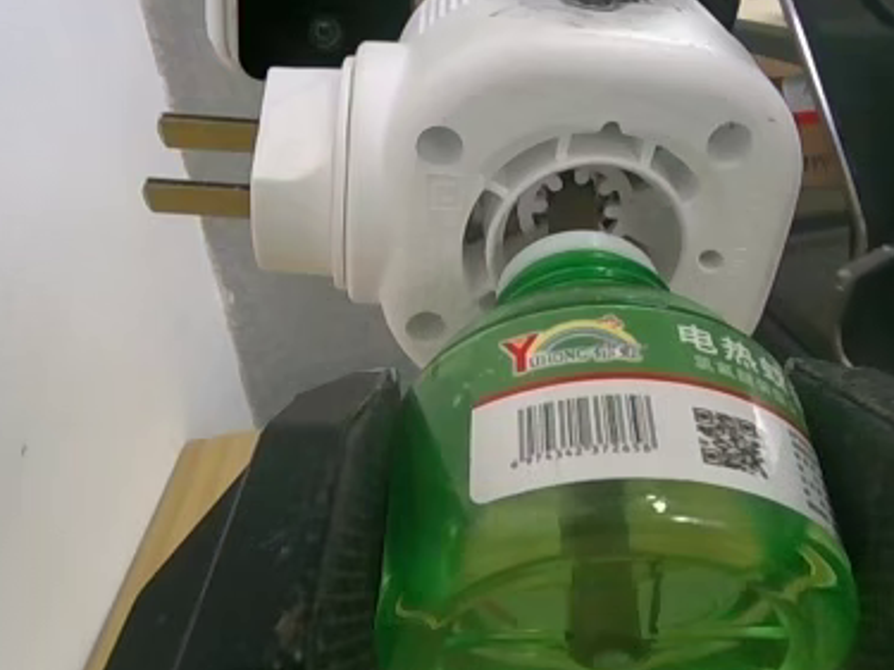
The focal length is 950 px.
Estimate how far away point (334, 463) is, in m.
0.073
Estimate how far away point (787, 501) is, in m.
0.073
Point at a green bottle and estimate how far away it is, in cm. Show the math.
Pixel: (704, 616)
Endpoints: (392, 476), (831, 519)
Span in the image = √((831 - 392)² + (519 - 476)²) = 441 px
Actual span ≈ 3.7 cm
Distance from the camera = focal length × actual span / span in the image = 950 × 3.7 / 441 = 8.0 cm
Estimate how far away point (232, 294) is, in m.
0.740
